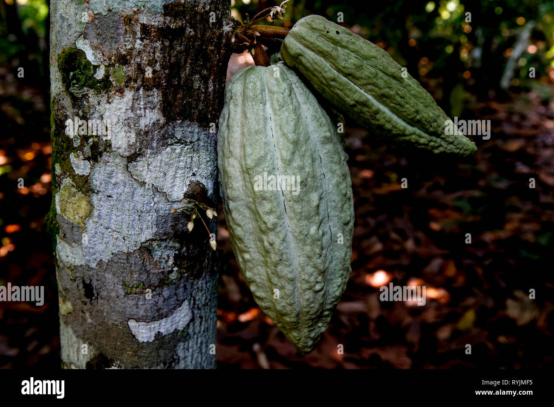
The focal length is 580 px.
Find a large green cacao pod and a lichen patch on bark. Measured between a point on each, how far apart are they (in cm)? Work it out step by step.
Large green cacao pod: pixel (295, 217), depth ~ 39.6 cm
Lichen patch on bark: pixel (160, 324), depth ~ 41.1 cm
Gap in the image plane ~ 12.2 cm
Depth gap = 41.1 - 39.6 = 1.5 cm
Total distance = sqrt(gap in the image plane**2 + depth gap**2) = sqrt(12.2**2 + 1.5**2) = 12.3 cm
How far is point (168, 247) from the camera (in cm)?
39.6
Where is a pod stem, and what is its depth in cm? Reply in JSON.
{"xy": [271, 31], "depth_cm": 40.5}
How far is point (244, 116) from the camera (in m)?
0.393
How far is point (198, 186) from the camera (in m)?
0.397
